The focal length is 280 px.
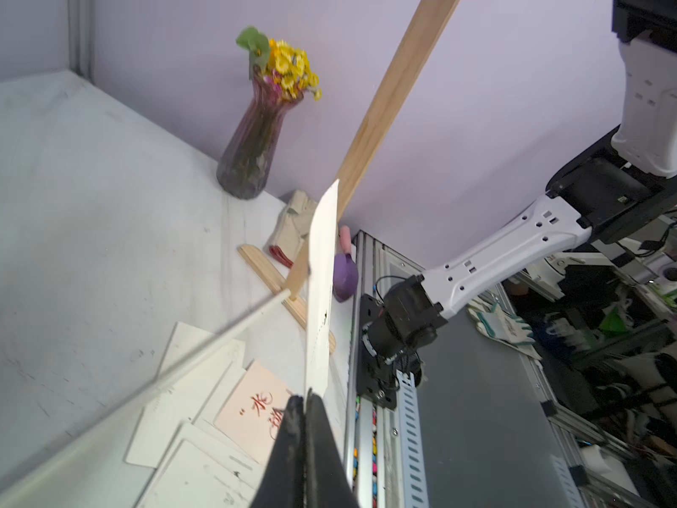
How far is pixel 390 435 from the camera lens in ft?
1.421

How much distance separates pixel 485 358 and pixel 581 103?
519 mm

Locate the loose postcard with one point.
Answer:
(321, 281)

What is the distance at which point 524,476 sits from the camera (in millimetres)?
540

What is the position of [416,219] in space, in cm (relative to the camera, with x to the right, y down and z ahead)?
(19.0, -8.2, 73.9)

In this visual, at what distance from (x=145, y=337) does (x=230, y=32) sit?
538 mm

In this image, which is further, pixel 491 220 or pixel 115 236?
pixel 491 220

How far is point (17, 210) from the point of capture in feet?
1.032

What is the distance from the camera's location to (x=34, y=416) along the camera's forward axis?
0.745ft

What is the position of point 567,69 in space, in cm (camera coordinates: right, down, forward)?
(39.7, -30.3, 54.1)

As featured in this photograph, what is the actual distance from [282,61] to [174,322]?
1.307 feet

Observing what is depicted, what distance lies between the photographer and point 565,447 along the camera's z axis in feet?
2.195

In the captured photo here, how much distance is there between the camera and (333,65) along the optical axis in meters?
0.553

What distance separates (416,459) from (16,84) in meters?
0.862

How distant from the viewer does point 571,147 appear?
617mm

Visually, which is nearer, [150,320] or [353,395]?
[150,320]

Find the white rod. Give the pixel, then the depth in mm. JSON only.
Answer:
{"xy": [235, 331], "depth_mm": 369}

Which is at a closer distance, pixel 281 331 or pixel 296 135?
pixel 281 331

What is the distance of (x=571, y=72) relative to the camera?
0.543 metres
